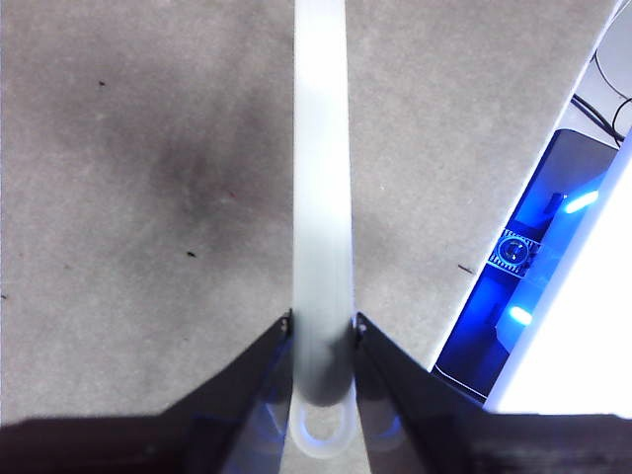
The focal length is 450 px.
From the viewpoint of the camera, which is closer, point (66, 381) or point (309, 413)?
point (309, 413)

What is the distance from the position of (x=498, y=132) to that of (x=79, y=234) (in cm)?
25.3

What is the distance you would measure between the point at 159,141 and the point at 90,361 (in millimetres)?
139

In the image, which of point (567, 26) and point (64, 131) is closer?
point (567, 26)

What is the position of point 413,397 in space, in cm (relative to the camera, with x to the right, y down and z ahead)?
(1.7, 3.0, 8.4)

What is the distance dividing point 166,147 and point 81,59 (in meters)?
0.081

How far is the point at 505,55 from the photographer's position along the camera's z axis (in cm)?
24.6

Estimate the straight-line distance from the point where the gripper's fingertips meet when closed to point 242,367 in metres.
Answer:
0.041

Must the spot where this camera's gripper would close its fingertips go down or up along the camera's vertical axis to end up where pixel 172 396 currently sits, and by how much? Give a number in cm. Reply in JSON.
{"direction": "down", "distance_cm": 6.6}

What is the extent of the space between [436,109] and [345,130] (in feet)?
0.473

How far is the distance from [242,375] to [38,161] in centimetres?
26.2

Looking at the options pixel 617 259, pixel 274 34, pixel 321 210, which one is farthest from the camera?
pixel 274 34

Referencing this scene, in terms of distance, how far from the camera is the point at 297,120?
126 mm

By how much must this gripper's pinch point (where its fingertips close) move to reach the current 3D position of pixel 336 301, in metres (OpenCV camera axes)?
(0.003, -0.010, -0.015)

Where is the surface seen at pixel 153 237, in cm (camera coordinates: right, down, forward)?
(-10.2, 0.0, 27.0)

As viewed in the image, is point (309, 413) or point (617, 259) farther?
point (617, 259)

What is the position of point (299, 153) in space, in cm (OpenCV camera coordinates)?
(-0.7, -2.3, 12.4)

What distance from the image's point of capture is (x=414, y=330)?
24.7cm

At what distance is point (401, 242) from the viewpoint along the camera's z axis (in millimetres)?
250

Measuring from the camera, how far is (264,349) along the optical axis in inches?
4.15

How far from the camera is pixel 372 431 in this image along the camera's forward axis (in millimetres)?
101

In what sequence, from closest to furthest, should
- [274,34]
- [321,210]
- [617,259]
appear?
[321,210]
[617,259]
[274,34]

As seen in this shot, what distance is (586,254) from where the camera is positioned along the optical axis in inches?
9.52

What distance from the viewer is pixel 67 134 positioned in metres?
0.281

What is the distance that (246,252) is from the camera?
0.858ft

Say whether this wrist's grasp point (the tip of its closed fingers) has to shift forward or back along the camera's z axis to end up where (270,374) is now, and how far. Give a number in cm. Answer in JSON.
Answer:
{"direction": "back", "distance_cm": 3.8}

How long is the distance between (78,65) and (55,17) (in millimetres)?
38
